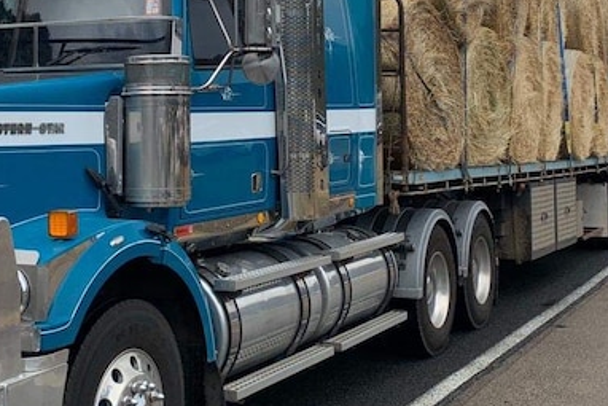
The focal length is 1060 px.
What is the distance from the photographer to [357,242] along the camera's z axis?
6.96 m

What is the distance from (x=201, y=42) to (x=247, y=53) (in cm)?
25

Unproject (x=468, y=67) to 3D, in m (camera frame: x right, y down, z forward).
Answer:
(1.30, -1.08, 8.68)

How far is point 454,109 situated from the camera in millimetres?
8403

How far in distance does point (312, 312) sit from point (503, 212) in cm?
468

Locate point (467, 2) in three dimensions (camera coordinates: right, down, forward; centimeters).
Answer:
(130, -161, 871)

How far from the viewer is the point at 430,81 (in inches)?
319

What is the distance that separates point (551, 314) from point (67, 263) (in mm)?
6874

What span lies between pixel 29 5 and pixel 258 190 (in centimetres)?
157

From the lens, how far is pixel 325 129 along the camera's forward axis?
20.5ft

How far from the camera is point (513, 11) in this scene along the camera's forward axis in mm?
9888

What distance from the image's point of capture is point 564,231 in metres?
12.1

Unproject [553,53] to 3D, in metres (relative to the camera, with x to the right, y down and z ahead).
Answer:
(2.55, -1.55, 11.33)

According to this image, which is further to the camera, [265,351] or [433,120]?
[433,120]

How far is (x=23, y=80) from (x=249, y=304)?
1.58 m

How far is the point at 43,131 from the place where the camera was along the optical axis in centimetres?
427

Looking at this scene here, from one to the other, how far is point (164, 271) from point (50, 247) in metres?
0.78

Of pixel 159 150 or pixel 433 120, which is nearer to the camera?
pixel 159 150

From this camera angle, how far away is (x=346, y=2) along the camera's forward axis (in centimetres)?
683

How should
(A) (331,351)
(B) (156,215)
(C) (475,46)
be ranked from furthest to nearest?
1. (C) (475,46)
2. (A) (331,351)
3. (B) (156,215)

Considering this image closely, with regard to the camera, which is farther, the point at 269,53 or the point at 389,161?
the point at 389,161

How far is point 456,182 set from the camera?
8759mm

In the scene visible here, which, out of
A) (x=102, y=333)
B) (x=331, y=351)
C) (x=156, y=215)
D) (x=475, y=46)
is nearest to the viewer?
(x=102, y=333)
